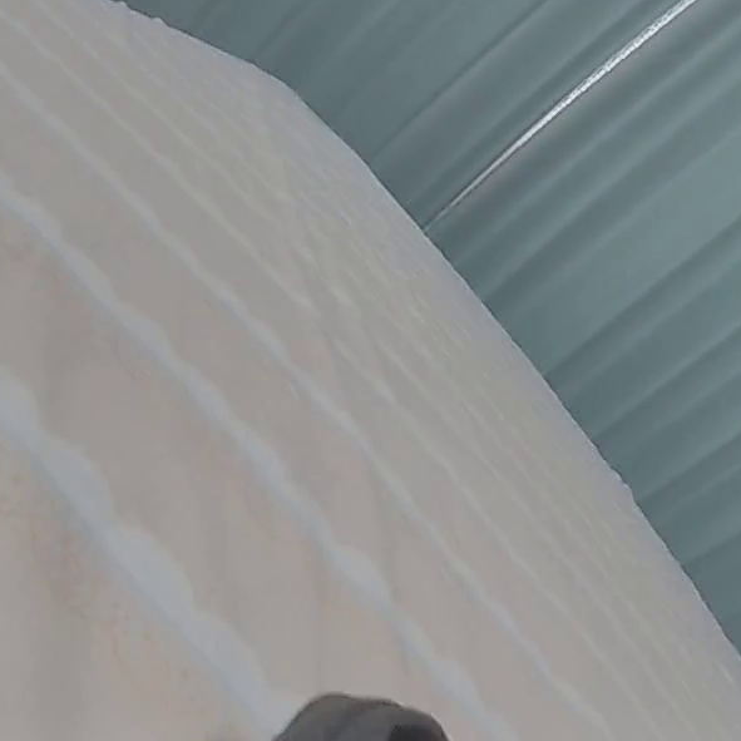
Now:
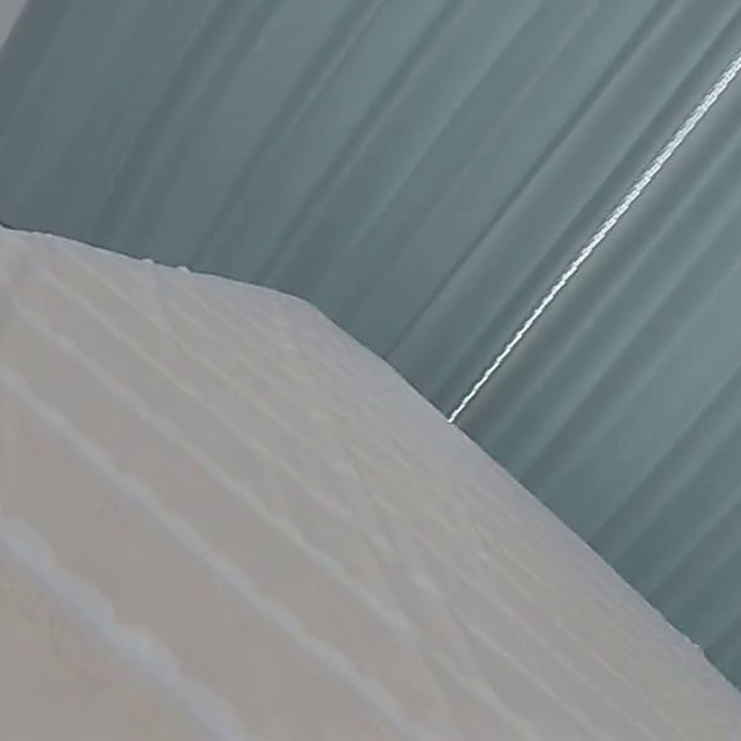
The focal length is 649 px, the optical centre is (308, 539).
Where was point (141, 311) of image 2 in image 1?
[102, 28]
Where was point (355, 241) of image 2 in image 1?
[349, 40]
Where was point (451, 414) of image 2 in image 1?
[422, 229]
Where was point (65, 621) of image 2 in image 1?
out of view
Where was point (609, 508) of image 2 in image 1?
[566, 348]
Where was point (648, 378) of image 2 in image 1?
[626, 224]
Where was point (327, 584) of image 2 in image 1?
[236, 251]
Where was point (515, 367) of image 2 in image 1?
[494, 191]
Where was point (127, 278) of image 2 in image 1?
[94, 6]
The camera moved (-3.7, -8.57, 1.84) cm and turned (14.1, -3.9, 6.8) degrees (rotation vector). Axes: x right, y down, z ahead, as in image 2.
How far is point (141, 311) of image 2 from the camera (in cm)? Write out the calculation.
In image 1: (102, 28)
Lens distortion: too large to triangulate
Estimated depth ≈ 49.1 cm
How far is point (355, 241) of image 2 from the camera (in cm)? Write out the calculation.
In image 1: (349, 40)
Lens distortion: too large to triangulate
Estimated depth ≈ 136.0 cm
